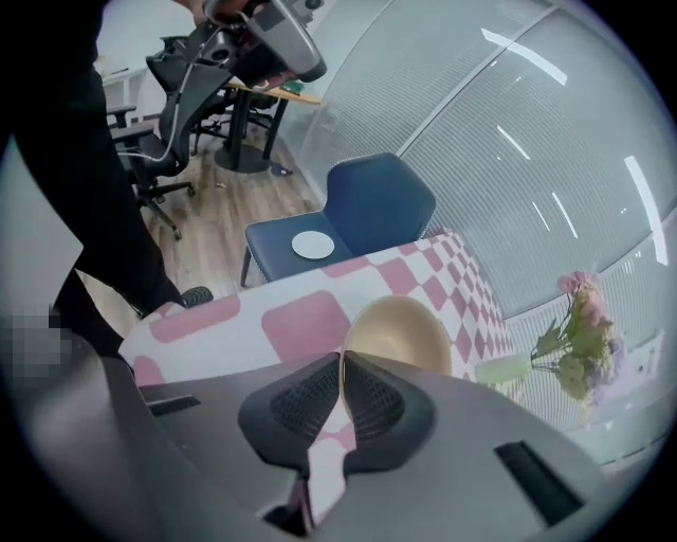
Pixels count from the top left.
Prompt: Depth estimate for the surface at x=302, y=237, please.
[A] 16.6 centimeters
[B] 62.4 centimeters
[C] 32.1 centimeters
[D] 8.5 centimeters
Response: [B] 62.4 centimeters

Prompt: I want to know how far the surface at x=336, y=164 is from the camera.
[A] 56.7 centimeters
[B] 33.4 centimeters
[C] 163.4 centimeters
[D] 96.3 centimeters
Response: [A] 56.7 centimeters

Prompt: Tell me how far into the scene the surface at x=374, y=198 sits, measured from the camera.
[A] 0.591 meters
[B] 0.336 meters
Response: [A] 0.591 meters

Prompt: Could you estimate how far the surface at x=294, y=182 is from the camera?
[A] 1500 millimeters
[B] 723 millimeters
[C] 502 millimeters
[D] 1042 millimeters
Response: [A] 1500 millimeters

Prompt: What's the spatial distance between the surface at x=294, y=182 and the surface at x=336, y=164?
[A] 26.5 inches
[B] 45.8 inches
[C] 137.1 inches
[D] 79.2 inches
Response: [B] 45.8 inches

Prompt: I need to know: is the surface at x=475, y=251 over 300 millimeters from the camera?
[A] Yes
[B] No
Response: [A] Yes

